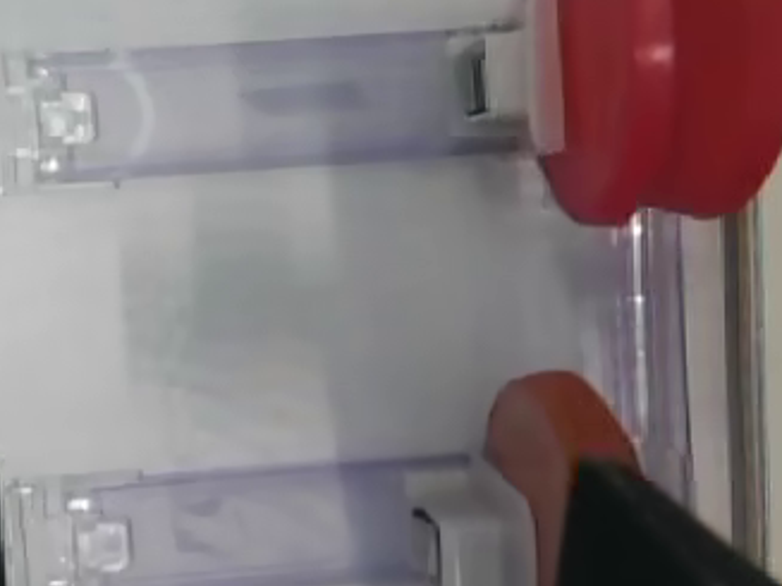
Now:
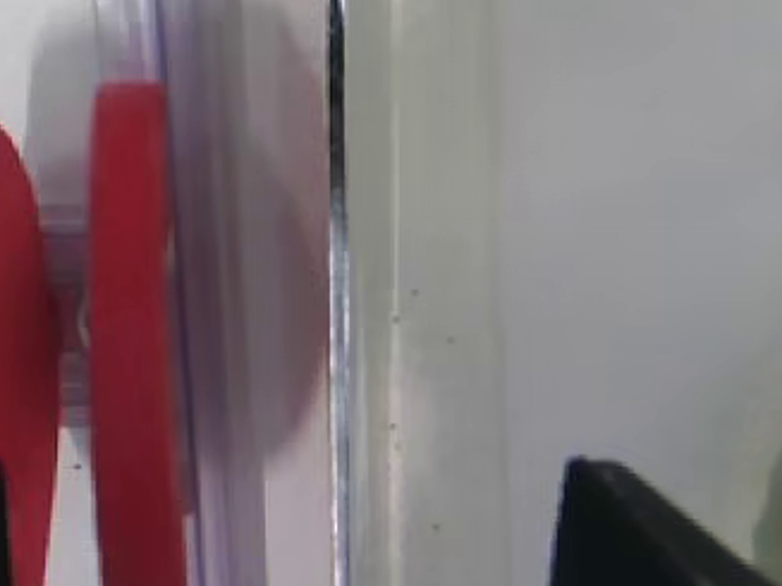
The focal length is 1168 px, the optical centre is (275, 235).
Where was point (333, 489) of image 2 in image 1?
hidden
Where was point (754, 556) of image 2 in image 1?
out of view
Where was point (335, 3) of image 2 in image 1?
out of view
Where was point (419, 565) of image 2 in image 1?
[764, 253]
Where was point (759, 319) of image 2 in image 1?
out of view
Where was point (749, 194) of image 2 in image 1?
out of view
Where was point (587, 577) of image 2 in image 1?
on the gripper
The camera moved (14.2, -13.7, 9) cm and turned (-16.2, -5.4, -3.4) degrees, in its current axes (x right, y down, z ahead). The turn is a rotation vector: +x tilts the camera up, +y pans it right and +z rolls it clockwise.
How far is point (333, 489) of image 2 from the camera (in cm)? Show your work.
Match in image 1: hidden, so can't triangulate
Depth: about 20.9 cm
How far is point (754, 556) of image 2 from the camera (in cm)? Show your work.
Match in image 1: out of view, so can't triangulate
Depth: about 21.1 cm
